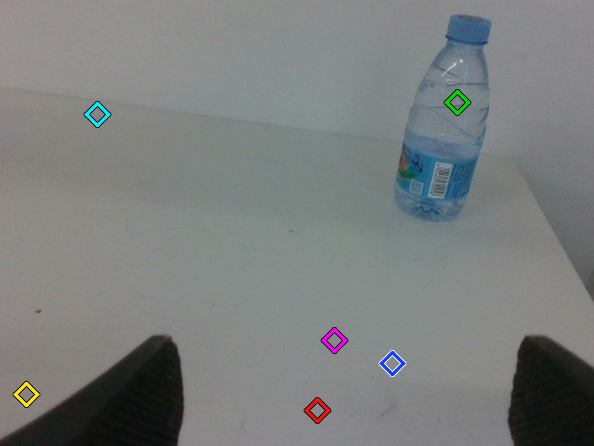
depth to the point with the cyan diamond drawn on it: 0.599 m.
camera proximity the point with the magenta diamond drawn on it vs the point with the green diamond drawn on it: The point with the magenta diamond drawn on it.
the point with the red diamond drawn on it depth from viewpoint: 0.300 m.
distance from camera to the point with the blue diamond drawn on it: 0.334 m.
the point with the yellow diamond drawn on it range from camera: 0.295 m.
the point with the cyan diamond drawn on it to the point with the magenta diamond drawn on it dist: 0.389 m.
